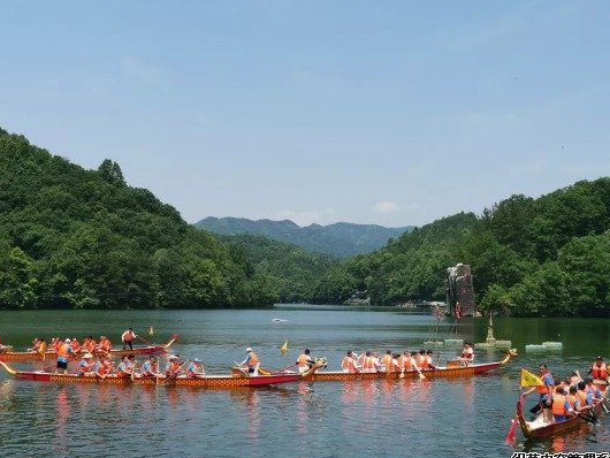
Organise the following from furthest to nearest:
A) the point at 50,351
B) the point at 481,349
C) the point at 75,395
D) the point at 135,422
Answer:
the point at 481,349, the point at 50,351, the point at 75,395, the point at 135,422

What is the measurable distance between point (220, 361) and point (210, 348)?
11762 mm

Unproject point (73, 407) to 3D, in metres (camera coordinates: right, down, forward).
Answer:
(-9.43, 7.28, 32.94)

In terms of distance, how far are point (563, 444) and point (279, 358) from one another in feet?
110

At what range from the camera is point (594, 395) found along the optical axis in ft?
102

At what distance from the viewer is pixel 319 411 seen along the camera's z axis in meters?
32.9

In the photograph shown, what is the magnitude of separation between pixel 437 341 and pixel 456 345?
6.72 feet

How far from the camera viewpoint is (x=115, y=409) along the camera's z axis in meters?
32.7

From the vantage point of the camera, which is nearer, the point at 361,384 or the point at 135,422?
the point at 135,422

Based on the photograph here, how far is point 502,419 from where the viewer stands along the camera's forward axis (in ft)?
102

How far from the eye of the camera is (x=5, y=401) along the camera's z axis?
34.6 m

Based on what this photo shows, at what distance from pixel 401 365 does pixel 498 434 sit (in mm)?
15446

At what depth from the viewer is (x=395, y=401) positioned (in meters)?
35.8

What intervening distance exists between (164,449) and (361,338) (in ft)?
181

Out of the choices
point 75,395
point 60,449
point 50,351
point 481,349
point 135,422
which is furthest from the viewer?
point 481,349

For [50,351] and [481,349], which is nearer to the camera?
[50,351]

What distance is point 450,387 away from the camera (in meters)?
40.4

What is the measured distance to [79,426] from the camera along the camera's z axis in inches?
1141

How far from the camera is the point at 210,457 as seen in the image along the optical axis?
24.4 metres

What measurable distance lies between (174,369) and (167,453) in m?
14.2

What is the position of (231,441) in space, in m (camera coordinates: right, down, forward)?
(-2.41, 7.00, 26.76)

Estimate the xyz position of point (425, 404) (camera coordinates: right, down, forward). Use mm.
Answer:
(5144, 7514, 34904)

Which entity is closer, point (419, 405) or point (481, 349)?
point (419, 405)
